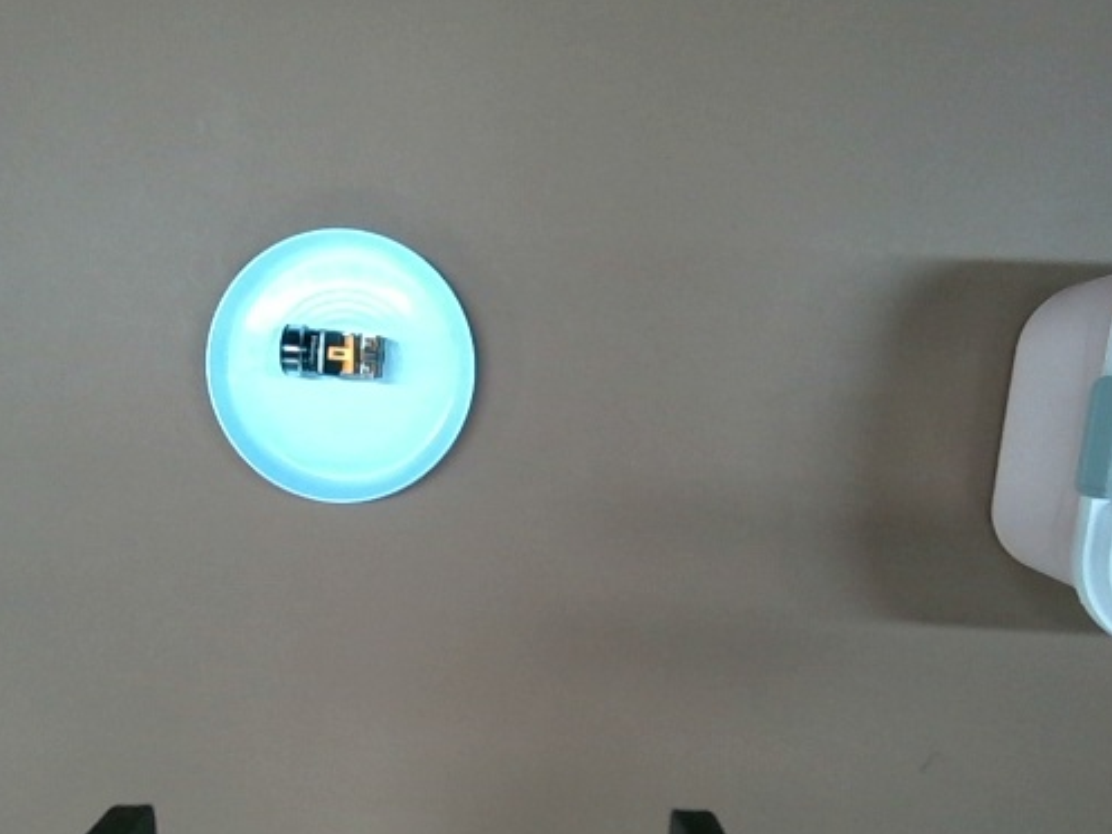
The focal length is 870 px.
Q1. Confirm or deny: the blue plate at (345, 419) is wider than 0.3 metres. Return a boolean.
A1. false

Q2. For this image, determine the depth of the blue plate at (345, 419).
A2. 0.615 metres

